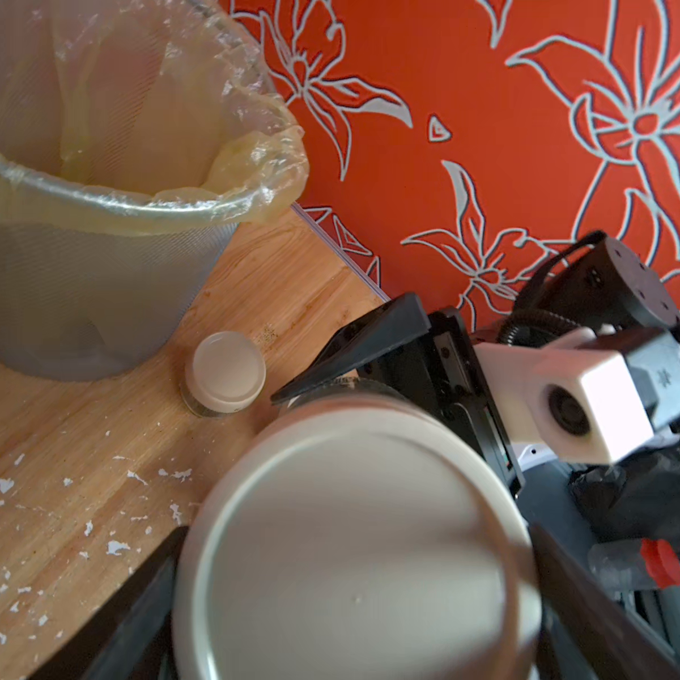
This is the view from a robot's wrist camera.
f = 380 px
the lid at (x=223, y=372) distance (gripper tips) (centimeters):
34.2
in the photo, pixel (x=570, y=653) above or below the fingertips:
below
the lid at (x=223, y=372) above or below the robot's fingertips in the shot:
above
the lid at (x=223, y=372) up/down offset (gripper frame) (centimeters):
13.4 down
